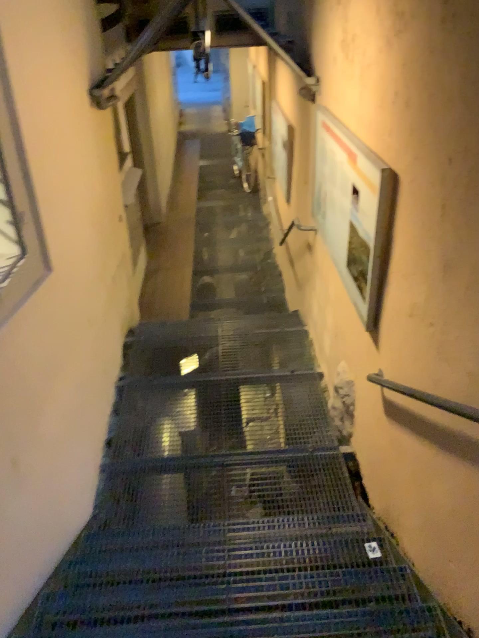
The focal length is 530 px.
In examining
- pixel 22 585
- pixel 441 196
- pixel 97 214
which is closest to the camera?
pixel 441 196

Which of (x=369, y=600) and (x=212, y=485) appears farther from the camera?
(x=212, y=485)

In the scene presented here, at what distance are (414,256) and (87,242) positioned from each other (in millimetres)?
2404

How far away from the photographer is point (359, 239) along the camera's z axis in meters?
3.12

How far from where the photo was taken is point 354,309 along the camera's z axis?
3.33 metres

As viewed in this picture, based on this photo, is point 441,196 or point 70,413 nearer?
point 441,196

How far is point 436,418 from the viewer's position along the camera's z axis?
214 centimetres

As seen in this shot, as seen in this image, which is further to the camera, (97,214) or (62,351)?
(97,214)

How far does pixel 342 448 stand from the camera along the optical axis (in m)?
3.70

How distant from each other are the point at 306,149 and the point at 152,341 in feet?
7.28

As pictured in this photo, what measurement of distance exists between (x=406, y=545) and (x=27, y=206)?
2.50 metres

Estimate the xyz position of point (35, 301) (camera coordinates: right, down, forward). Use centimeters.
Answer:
(-106, -5, 279)

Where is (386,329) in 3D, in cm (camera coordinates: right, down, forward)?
(76, 9, 274)

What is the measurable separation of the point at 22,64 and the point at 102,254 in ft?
5.73

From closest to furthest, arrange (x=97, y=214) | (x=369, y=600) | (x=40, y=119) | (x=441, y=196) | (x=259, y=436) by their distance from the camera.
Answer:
(x=441, y=196) → (x=369, y=600) → (x=40, y=119) → (x=259, y=436) → (x=97, y=214)

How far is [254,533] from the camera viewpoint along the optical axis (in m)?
2.87

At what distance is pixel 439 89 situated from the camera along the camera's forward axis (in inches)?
76.5

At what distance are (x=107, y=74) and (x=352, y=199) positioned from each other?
2190 mm

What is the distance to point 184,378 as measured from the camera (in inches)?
175

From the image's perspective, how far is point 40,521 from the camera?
2633 mm

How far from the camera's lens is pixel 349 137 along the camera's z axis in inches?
128

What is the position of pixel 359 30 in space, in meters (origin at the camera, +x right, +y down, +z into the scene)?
(0.69, -1.60, 3.04)

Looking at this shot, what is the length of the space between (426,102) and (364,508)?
2320mm
